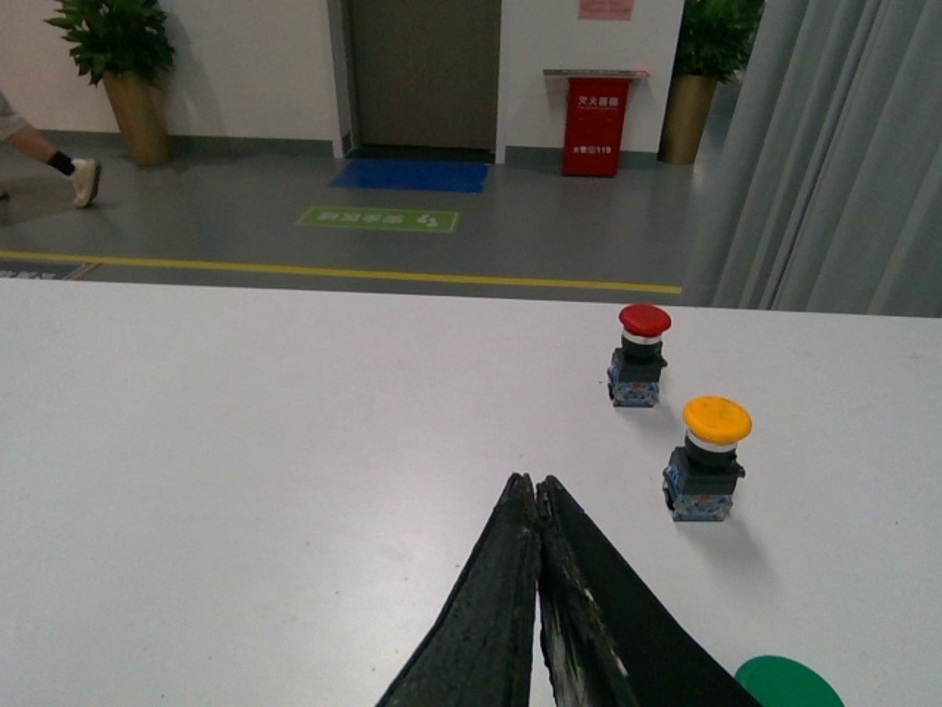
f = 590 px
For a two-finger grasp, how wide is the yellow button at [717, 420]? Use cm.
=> 3.6
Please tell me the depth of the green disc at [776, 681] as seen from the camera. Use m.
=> 0.204
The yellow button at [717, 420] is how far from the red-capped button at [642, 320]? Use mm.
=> 119
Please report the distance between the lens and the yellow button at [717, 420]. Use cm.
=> 32.7
